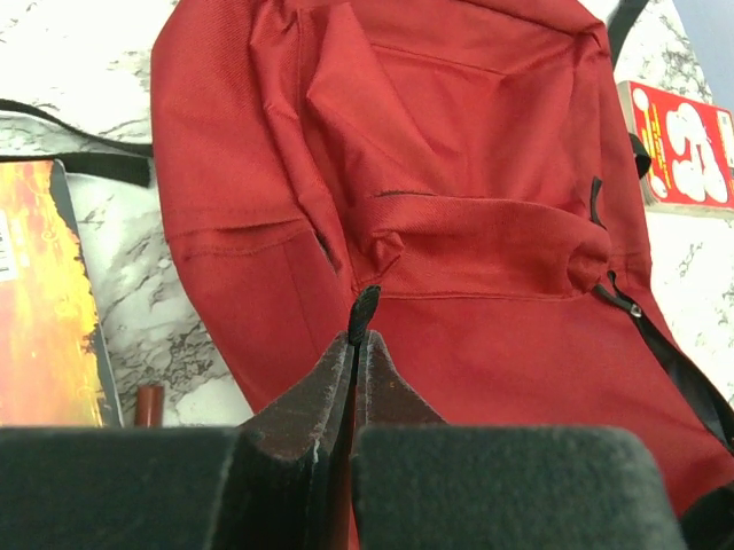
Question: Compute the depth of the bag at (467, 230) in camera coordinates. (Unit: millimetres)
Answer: 307 mm

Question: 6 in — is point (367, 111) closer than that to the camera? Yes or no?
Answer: no

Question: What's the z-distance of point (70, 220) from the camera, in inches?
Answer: 9.1 in

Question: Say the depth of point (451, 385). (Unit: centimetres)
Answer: 28.1 cm

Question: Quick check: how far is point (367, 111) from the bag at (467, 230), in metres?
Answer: 0.093 m

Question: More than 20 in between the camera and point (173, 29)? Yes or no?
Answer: no

